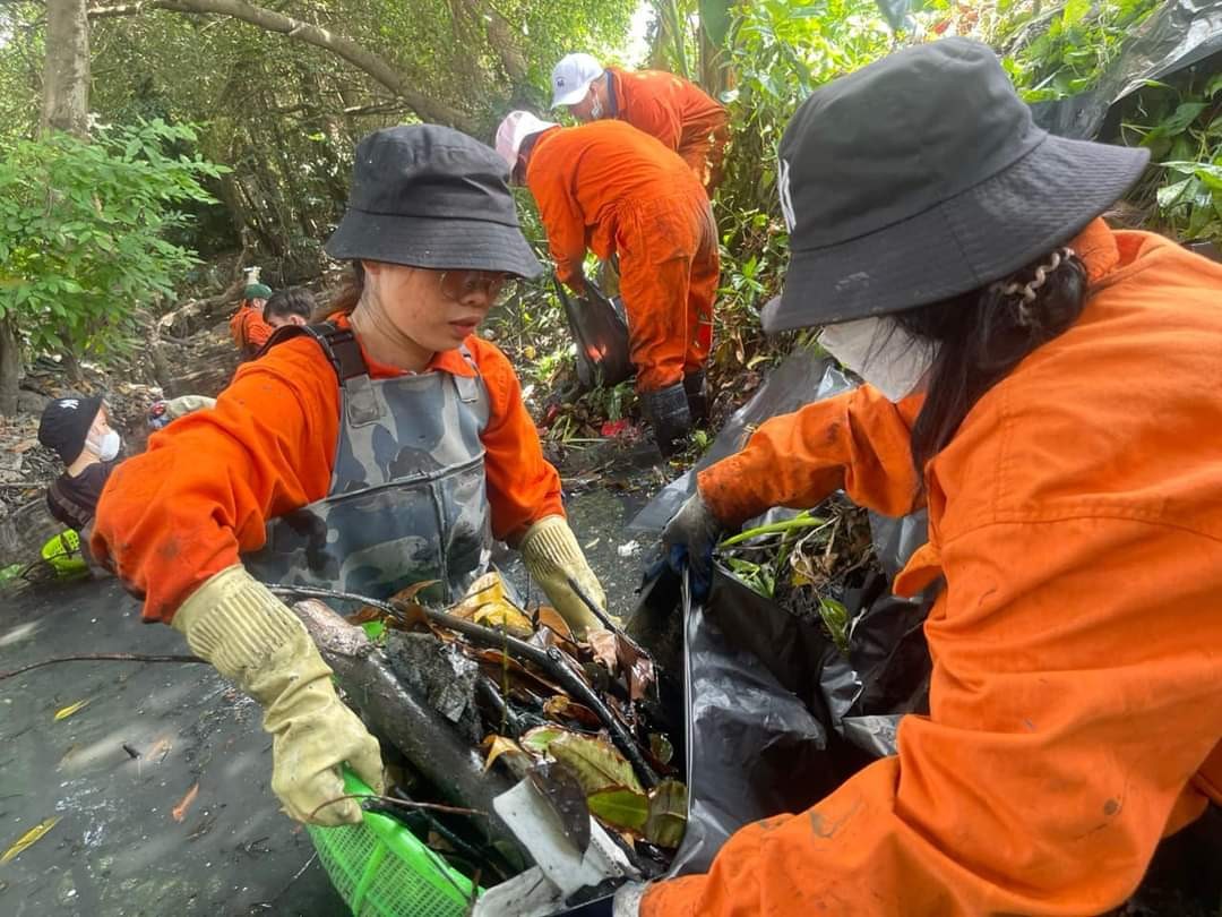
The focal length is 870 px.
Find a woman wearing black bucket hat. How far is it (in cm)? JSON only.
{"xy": [355, 457], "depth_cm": 114.3}
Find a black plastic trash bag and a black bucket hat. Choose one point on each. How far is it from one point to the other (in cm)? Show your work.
Black plastic trash bag: at (738, 709), depth ≈ 96.7 cm
Black bucket hat: at (927, 185), depth ≈ 66.7 cm
Offset across the image ≈ 50.0 cm
Depth offset = 96.7 - 66.7 = 30.0 cm
Total distance = √(offset across the image² + depth offset²) = √(50.0² + 30.0²) = 58.3 cm
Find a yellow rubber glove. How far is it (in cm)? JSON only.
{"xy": [283, 693], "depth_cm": 95.3}
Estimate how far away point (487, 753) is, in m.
0.890
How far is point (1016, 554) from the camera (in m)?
0.617
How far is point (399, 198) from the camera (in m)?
1.062
